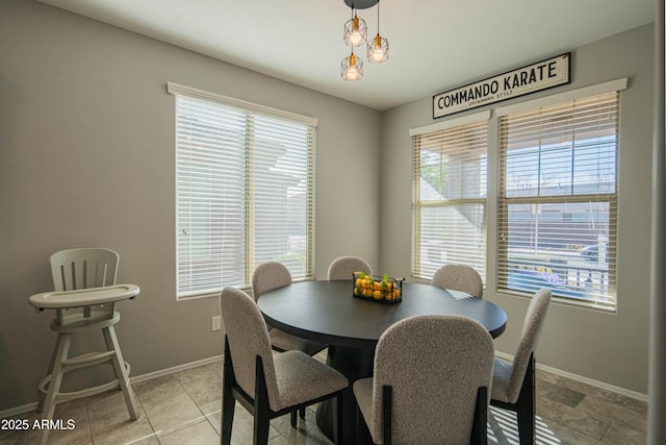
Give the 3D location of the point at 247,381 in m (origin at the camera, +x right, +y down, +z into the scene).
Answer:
(-0.39, 0.72, 1.45)

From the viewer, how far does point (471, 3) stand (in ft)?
7.06

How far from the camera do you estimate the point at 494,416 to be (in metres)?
2.18

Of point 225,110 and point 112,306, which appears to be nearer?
point 112,306

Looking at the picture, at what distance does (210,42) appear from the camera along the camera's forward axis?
265cm

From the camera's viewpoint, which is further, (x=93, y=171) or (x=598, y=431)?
(x=93, y=171)

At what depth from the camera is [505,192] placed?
3.17 meters

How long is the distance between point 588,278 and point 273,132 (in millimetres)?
3136

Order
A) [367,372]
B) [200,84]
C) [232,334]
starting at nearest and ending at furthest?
[232,334]
[367,372]
[200,84]

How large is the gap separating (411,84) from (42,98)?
318 centimetres

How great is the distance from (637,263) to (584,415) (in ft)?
3.83

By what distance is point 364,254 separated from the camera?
419 centimetres

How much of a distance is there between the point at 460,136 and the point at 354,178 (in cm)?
131

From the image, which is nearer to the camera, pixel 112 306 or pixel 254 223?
pixel 112 306

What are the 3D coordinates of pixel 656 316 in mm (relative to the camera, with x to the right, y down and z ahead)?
(628, 182, 624)

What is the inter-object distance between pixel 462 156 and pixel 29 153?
12.2 ft

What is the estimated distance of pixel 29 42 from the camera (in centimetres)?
214

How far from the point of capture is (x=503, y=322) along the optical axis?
1576mm

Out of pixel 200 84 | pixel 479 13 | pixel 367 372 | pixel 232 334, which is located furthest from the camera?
pixel 200 84

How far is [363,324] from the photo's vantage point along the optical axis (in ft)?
5.03

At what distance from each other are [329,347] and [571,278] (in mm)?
2198

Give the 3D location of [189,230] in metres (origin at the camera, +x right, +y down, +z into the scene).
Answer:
(-1.25, 0.07, 2.82)

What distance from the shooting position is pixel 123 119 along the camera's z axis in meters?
2.48
